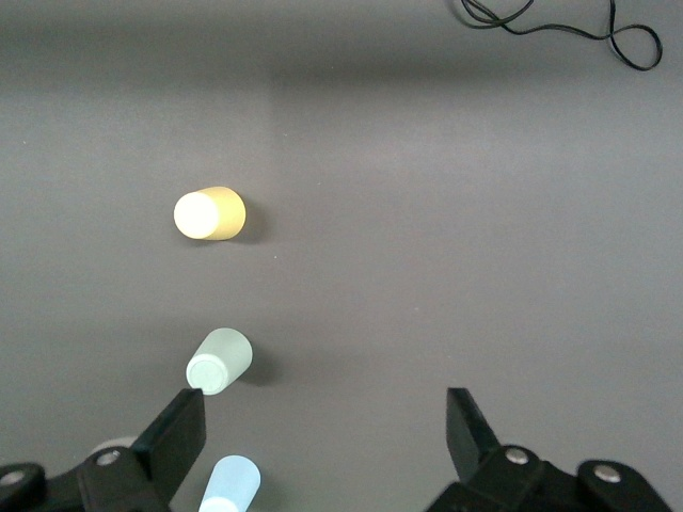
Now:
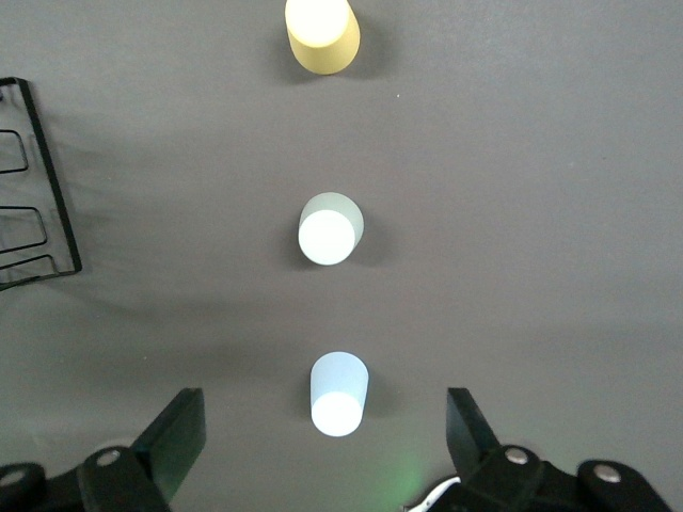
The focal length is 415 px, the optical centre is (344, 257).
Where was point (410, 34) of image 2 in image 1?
[283, 213]
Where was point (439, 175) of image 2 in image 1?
[310, 317]
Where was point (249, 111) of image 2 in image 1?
[162, 266]
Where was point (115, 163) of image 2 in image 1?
[59, 302]
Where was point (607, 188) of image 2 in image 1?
[447, 328]
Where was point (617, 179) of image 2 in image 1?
[454, 322]
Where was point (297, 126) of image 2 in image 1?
[198, 278]
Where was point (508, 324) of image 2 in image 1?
[375, 436]
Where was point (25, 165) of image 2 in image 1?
out of view
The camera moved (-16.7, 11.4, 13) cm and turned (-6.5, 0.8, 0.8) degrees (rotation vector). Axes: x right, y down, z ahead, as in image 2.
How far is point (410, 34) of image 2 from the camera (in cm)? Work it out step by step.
In image 1: (283, 213)
Lens distortion: small
With the camera's turn undone = (283, 213) rotated by (6.5, -0.8, -0.8) degrees = (275, 165)
Shift in x = 275 - 410 = -135 px
Pixels from centre = 275 - 344 = -69 px
Depth = (focal length * move right - pixels from centre * move ahead) / shift = (415 * (-16.7) - (-69) * 13) / (-135) = (-6930.5 - (-897)) / (-135) = -6033.5 / (-135) = 44.7 cm
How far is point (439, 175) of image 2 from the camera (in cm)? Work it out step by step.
In image 1: (310, 317)
Lens distortion: small
With the camera's turn undone = (310, 317) rotated by (6.5, -0.8, -0.8) degrees = (305, 270)
Shift in x = 305 - 439 = -134 px
Pixels from centre = 305 - 344 = -39 px
Depth = (focal length * move right - pixels from centre * move ahead) / shift = (415 * (-16.7) - (-39) * 13) / (-134) = (-6930.5 - (-507)) / (-134) = -6423.5 / (-134) = 47.9 cm
